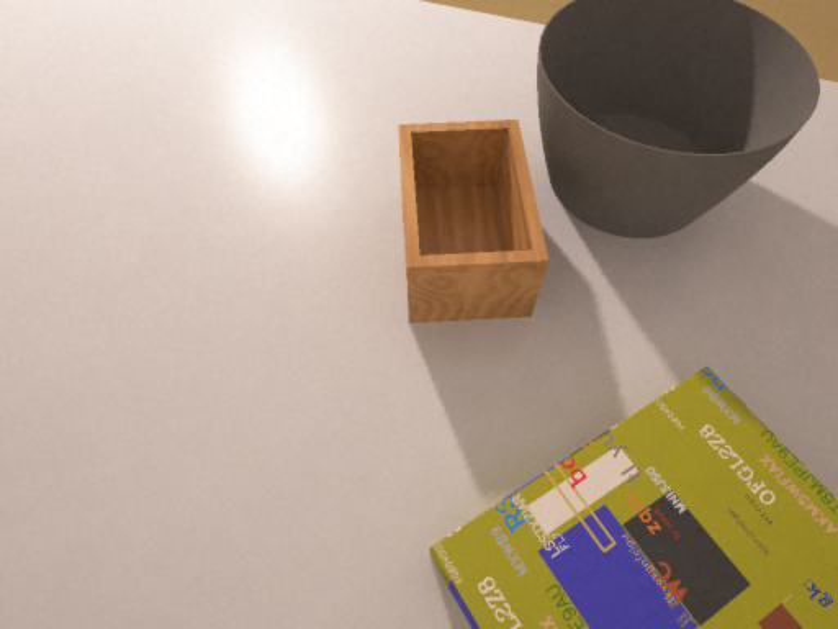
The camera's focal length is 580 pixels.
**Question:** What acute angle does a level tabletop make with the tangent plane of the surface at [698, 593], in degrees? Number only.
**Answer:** 0

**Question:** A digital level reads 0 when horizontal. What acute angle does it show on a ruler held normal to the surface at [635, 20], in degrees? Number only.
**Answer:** 10

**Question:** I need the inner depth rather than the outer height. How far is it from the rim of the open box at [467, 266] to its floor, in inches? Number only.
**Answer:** 1.9

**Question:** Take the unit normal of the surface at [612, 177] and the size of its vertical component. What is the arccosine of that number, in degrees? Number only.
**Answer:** 78

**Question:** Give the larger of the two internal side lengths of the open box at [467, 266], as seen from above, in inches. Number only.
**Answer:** 3.6

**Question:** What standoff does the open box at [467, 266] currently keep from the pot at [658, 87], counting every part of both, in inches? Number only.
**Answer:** 0.5

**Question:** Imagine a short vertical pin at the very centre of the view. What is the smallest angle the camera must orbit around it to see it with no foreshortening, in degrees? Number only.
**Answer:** 58

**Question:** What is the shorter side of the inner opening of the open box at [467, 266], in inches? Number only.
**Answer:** 2.3

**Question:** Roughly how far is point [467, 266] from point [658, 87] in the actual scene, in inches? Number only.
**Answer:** 8.7

